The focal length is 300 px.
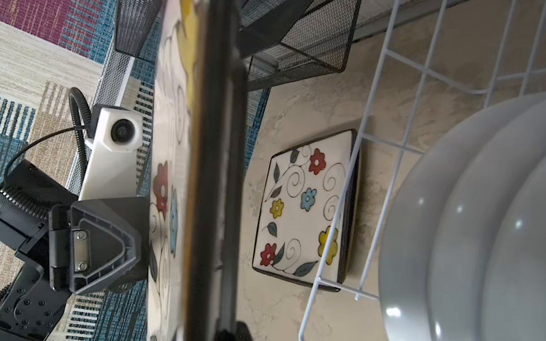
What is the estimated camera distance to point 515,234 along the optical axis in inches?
5.85

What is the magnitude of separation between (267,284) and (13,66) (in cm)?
67.9

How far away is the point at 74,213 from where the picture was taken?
8.48 inches

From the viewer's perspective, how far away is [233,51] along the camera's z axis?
63mm

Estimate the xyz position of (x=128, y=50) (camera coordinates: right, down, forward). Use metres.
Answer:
(-0.284, -0.221, 0.553)

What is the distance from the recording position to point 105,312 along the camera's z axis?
704 mm

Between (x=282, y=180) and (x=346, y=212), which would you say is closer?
(x=346, y=212)

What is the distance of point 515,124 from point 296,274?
1.186 ft

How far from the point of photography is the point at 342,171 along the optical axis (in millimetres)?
476

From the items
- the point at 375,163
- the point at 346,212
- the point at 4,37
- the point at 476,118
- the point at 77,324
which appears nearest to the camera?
the point at 476,118

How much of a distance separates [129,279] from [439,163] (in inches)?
8.45

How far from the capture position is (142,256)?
203mm

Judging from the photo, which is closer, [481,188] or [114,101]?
[481,188]

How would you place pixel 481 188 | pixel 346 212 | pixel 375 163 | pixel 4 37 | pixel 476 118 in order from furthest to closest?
1. pixel 4 37
2. pixel 375 163
3. pixel 346 212
4. pixel 476 118
5. pixel 481 188

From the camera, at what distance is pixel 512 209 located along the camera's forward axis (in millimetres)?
153

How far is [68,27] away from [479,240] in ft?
2.55

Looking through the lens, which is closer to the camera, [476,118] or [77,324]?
[476,118]

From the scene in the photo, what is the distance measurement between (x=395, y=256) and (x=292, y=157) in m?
0.40

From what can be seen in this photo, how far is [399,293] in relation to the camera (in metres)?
0.18

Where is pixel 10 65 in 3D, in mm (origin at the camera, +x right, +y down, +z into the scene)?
(-559, -213, 548)

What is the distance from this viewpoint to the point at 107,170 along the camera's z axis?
0.828 ft

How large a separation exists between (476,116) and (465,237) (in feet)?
0.21

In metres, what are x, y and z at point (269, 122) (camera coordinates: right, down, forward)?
(-0.014, -0.109, 0.750)
